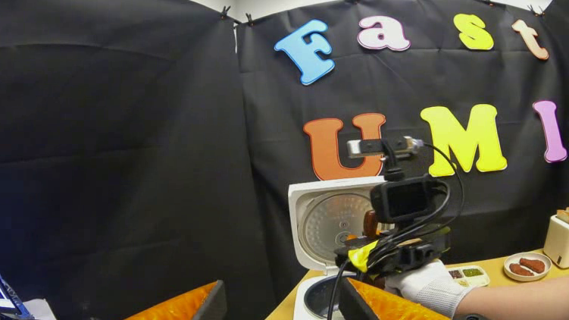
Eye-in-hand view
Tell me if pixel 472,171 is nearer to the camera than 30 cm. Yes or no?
No.
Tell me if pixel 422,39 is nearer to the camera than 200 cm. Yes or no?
Yes.
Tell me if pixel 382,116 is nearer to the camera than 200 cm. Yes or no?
Yes.
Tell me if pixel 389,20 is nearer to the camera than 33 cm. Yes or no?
No.
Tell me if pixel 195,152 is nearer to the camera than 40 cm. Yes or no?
No.
